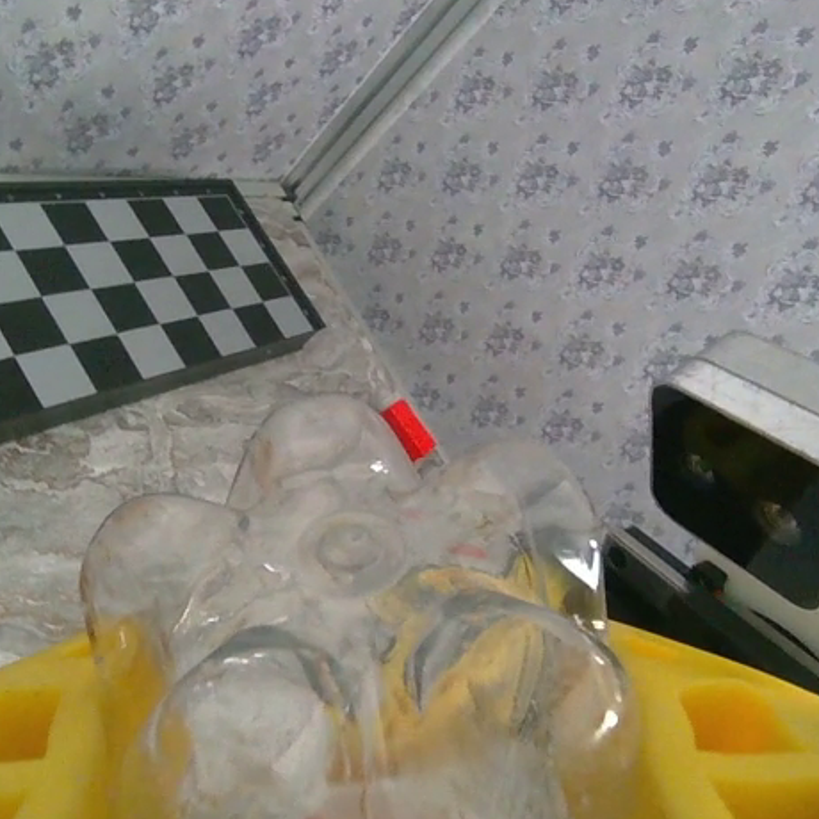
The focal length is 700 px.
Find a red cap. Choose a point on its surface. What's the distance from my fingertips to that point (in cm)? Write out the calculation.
Where the fingertips would meet: pixel (365, 664), depth: about 9.3 cm
Red cap: pixel (424, 437), depth: about 71.2 cm
Ahead = object depth - fingertip depth = 71.2 - 9.3 = 61.9 cm
Right of the fingertips: about 6.8 cm
Down from the fingertips: about 0.1 cm
Straight-line distance = sqrt(ahead^2 + right^2 + down^2) = sqrt(61.9^2 + 6.8^2 + 0.1^2) = 62.3 cm
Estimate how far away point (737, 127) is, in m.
0.604
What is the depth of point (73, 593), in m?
0.436
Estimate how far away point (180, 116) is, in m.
0.655
